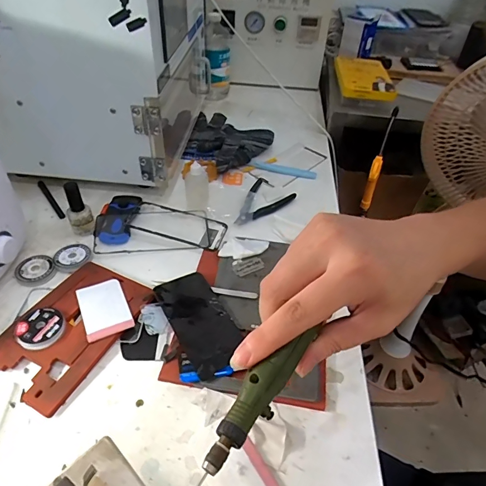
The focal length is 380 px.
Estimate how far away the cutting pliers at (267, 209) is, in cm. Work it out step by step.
Edge pixels: (260, 177), (239, 225)
Real span across the view ≈ 8.3 cm
Span in pixels = √((260 − 239)² + (225 − 177)²) = 52 px
Depth = focal length × real span ÷ span in pixels = 380 × 8.3 ÷ 52 = 60.7 cm
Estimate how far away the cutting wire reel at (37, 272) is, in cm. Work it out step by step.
Edge pixels: (14, 270), (55, 270)
Real span across the view ≈ 5.3 cm
Span in pixels = 55 − 14 = 41 px
Depth = focal length × real span ÷ span in pixels = 380 × 5.3 ÷ 41 = 49.1 cm
